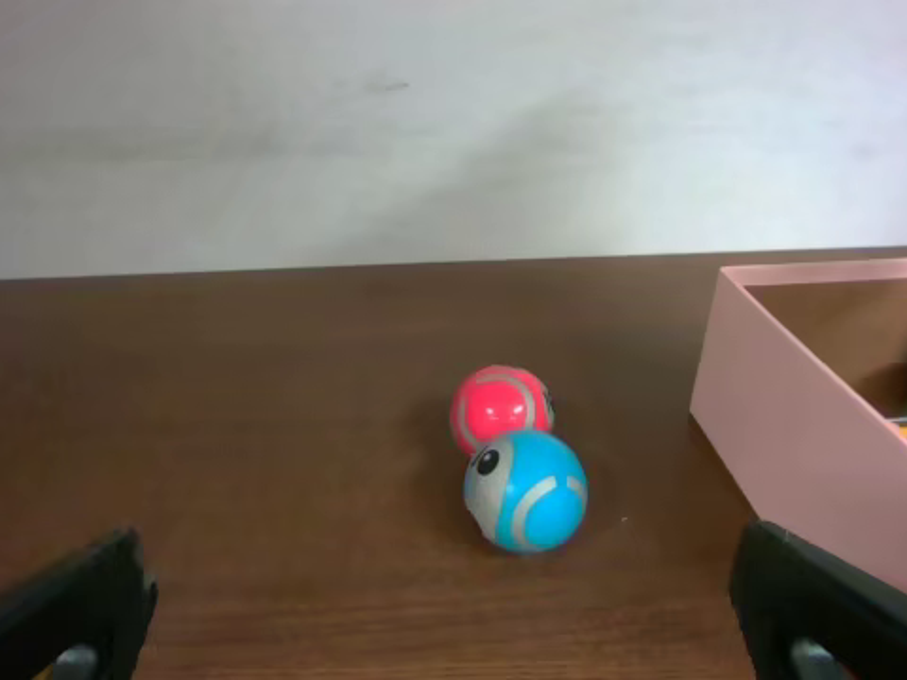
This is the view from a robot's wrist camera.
I need the approach-axis distance from the fingertips to the blue ball @ <524, 484>. Answer in inches. Round it. Digits only. 6
The distance from the gripper fingertips to the red ball @ <503, 397> is what, in inches? Round it. Digits only. 9
left or right to line up w/ the blue ball @ <524, 484>? right
